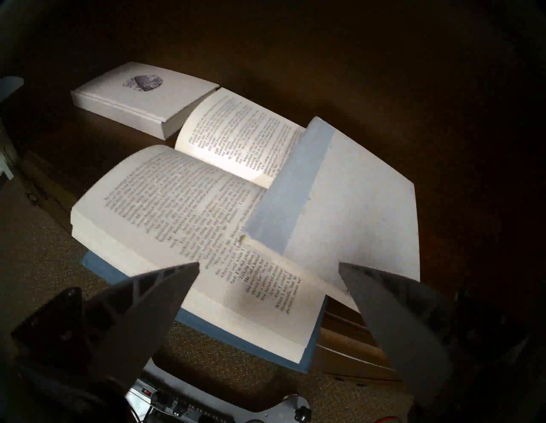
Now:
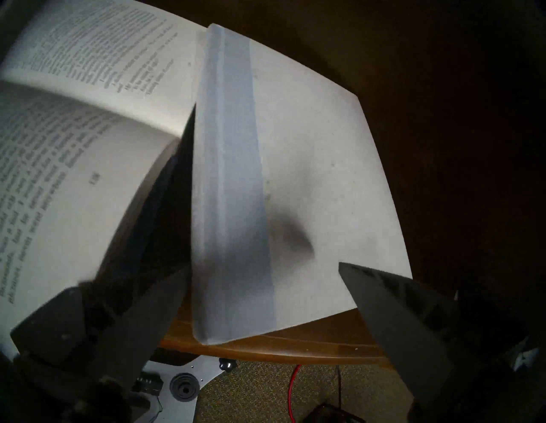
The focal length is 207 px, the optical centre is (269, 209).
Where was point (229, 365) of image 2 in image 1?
[303, 418]
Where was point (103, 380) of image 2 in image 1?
on the gripper
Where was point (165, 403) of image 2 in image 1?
out of view
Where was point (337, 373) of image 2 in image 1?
out of view
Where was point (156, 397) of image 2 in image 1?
out of view
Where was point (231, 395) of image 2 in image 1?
out of view
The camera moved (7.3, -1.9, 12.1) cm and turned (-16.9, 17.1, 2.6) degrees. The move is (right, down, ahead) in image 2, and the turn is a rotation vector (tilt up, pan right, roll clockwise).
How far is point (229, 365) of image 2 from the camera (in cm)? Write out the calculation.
In image 1: (303, 418)
Lens distortion: too large to triangulate
Estimated depth ~ 59.8 cm
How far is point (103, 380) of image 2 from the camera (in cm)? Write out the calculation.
In image 1: it moves with the camera, so can't triangulate
Estimated depth ~ 4.2 cm
